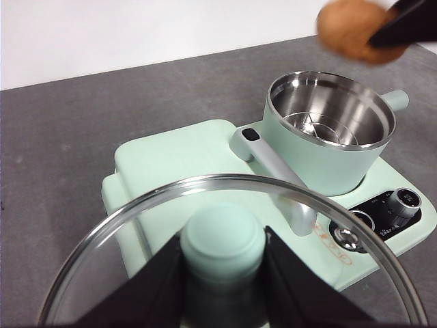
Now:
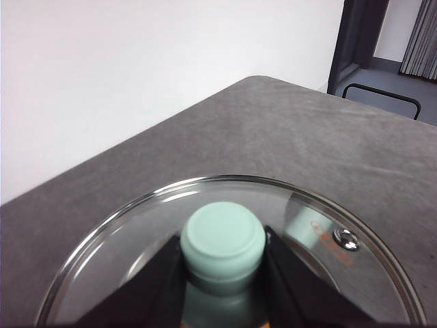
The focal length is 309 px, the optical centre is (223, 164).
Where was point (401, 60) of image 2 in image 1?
out of view
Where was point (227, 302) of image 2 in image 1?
moved
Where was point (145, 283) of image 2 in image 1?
on the gripper
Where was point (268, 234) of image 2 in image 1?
on the gripper
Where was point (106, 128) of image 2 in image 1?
[251, 30]
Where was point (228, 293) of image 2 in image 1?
moved
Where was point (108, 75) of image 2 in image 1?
out of view
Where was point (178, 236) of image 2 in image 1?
on the gripper
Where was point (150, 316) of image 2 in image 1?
on the gripper
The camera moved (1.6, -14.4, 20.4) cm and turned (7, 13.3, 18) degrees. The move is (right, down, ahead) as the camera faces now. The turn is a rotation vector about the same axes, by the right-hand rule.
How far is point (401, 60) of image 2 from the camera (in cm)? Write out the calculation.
Same point in image 1: out of view, so can't triangulate
Depth ~ 287.7 cm
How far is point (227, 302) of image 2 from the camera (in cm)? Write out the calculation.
Same point in image 1: it moved, so can't triangulate
Depth ~ 10.3 cm
